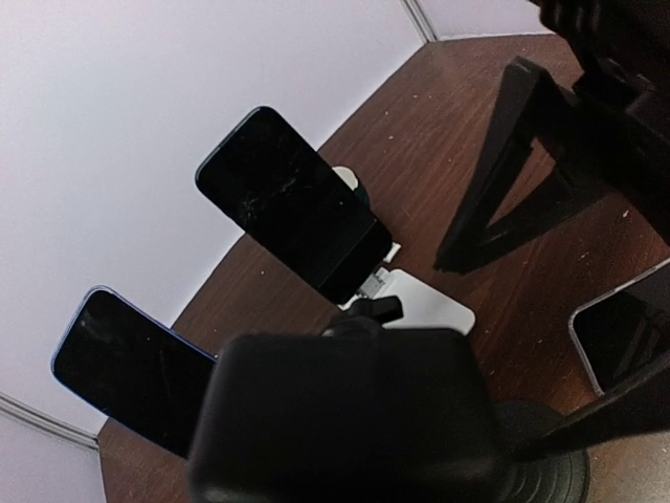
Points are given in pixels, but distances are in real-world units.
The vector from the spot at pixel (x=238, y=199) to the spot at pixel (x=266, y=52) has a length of 478 millimetres.
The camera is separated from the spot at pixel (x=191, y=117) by 519 millimetres.
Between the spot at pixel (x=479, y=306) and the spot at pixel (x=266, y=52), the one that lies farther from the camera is the spot at pixel (x=266, y=52).
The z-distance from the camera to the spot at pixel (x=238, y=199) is 215 millimetres.
